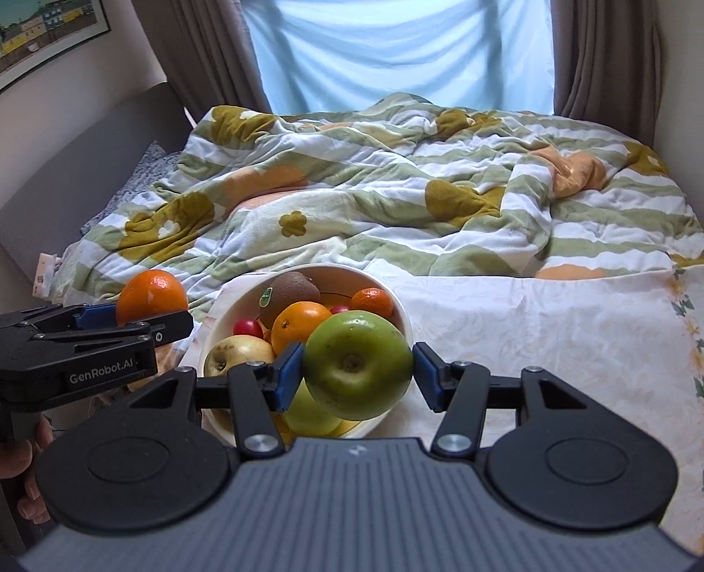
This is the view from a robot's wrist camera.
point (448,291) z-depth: 318 millimetres
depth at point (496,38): 964 millimetres
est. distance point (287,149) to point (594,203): 782 millimetres
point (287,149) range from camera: 808 millimetres
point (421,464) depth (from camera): 51 millimetres
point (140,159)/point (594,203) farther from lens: Point (140,159)
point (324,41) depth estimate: 1139 millimetres
